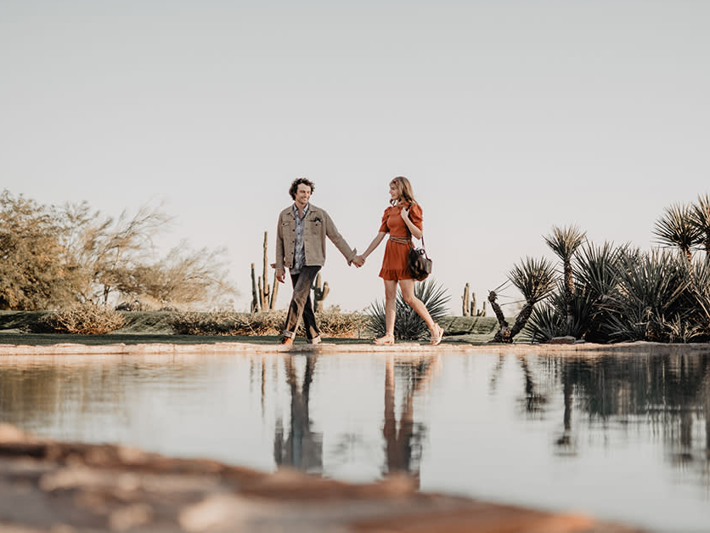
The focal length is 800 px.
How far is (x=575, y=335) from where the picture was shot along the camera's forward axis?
13777 mm

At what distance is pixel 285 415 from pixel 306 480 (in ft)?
5.67

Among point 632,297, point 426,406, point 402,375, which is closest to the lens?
point 426,406

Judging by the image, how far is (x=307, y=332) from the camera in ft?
36.2

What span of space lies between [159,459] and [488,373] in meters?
4.92

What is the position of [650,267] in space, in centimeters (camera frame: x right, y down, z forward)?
(470, 1, 1252)

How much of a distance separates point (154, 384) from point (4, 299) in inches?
895

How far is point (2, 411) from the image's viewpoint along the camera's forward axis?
3811 millimetres

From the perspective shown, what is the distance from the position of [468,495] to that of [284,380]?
3954 mm

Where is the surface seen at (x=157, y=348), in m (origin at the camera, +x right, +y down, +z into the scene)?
(-2.15, 0.90, 8.80)

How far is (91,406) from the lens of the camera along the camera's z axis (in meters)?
4.04

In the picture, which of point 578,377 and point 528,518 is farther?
point 578,377

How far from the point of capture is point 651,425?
11.4 ft

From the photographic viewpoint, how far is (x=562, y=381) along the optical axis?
5981 mm

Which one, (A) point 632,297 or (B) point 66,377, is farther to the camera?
(A) point 632,297

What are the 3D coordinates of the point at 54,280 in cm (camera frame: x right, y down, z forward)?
(-971, 46, 2620)

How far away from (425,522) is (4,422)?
234 centimetres

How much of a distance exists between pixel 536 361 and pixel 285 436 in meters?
6.09

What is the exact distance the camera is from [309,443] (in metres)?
3.02

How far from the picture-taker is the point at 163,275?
29.2m

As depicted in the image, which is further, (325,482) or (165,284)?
(165,284)

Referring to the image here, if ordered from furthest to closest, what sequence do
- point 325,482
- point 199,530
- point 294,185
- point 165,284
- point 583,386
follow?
point 165,284
point 294,185
point 583,386
point 325,482
point 199,530

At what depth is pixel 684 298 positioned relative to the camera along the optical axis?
12590mm
